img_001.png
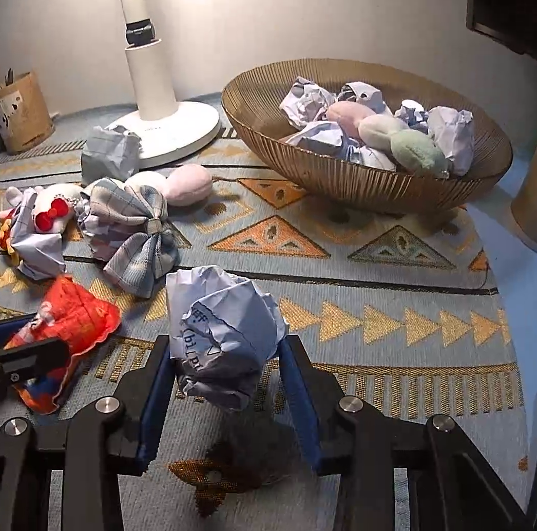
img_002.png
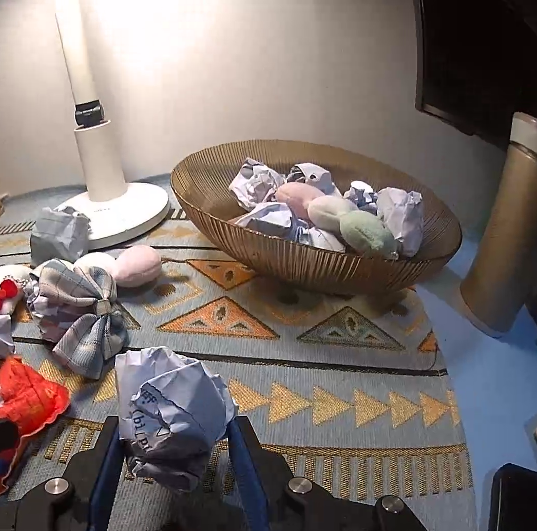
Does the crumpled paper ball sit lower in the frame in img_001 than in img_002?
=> no
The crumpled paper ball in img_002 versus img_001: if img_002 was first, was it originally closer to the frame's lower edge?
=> yes
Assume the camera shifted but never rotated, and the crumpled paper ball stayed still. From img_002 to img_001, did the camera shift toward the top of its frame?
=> no
